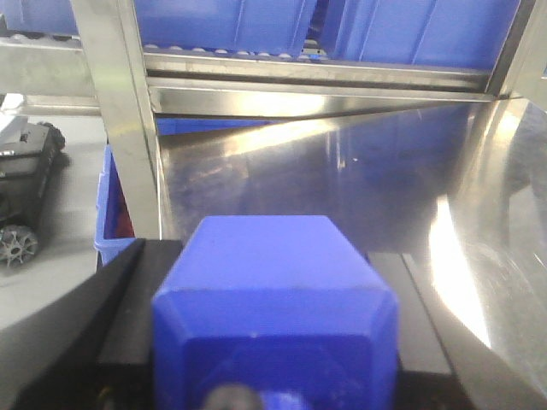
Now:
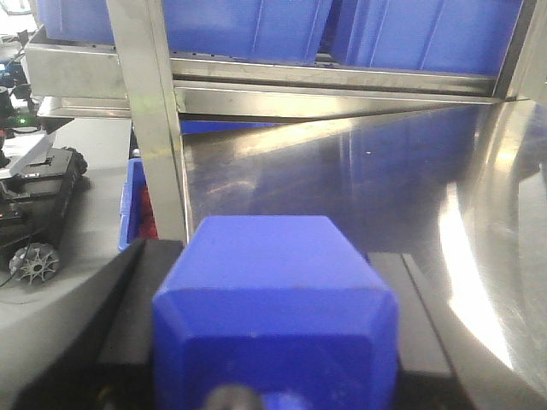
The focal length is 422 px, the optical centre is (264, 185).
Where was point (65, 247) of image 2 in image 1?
[43, 228]
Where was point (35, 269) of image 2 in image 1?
[13, 252]
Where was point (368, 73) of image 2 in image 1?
[357, 68]
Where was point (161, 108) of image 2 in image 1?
[133, 108]
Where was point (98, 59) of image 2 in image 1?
[63, 54]
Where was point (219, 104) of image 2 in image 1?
[198, 103]
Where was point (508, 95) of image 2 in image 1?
[502, 92]
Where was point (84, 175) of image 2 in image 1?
[62, 151]
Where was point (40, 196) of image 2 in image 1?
[16, 175]
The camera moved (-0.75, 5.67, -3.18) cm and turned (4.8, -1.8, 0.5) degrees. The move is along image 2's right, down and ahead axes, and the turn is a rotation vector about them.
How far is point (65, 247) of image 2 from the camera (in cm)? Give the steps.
Same point in image 1: (43, 228)
Lens distortion: small
With the camera's turn undone = (43, 228) rotated by (-4.8, 1.8, -0.5) degrees = (58, 265)
Disparity in y = 265 - 247 = 18 px
Pixels from centre = 265 - 185 = 80 px
Depth = (focal length * move down - pixels from centre * move ahead) / disparity = (422 * 5.67 - 80 * (-3.18)) / 18 = (2392.74 - (-254.4)) / 18 = 2647.14 / 18 = 147.1 cm
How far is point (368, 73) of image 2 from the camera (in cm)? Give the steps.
Same point in image 1: (357, 68)
Lens distortion: small
With the camera's turn undone = (357, 68) rotated by (-4.8, 1.8, -0.5) degrees = (368, 104)
Disparity in y = 104 - 73 = 31 px
Pixels from centre = 104 - 185 = -81 px
Depth = (focal length * move down - pixels from centre * move ahead) / disparity = (422 * 5.67 - (-81) * (-3.18)) / 31 = (2392.74 - 257.58) / 31 = 2135.16 / 31 = 68.9 cm
